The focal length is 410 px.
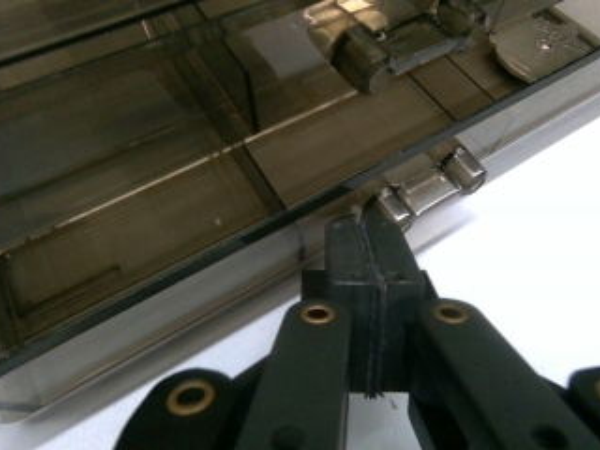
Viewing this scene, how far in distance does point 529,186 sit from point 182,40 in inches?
4.58

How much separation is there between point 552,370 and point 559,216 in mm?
49

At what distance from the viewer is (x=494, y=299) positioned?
113 mm

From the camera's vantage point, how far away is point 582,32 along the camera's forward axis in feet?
0.510

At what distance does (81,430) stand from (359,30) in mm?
110

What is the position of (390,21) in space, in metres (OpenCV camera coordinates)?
(0.019, -0.042, 0.083)

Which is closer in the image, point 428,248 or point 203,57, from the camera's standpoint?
point 203,57

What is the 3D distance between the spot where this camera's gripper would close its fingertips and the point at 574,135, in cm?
9.7

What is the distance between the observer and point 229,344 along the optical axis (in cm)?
10.1

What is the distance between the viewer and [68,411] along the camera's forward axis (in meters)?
0.097

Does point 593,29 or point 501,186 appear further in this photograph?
point 593,29

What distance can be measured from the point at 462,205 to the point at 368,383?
7.4 cm

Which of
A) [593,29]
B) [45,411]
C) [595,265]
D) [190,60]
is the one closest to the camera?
[190,60]

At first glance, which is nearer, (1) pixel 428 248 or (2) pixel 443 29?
(2) pixel 443 29

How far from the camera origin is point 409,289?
7.3 centimetres

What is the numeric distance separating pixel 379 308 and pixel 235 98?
48 mm

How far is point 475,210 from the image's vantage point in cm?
12.7

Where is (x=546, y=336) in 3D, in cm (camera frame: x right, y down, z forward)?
(6.8, 3.1, 10.8)

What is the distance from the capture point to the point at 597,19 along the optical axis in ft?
0.484

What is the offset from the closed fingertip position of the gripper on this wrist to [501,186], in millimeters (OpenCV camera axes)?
(52, -20, 18)

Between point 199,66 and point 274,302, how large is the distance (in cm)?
5.5

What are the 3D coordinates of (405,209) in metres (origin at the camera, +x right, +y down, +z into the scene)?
(0.027, -0.004, 0.102)

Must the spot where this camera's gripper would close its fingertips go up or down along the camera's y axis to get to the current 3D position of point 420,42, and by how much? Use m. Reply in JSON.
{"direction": "up", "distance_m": 0.047}

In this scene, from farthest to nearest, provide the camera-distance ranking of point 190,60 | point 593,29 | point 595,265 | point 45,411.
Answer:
point 593,29, point 595,265, point 45,411, point 190,60

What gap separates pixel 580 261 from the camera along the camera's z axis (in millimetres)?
119

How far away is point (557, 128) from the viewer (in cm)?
14.2

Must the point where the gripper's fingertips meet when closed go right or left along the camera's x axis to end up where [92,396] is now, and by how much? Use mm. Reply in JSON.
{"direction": "left", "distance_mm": 64}
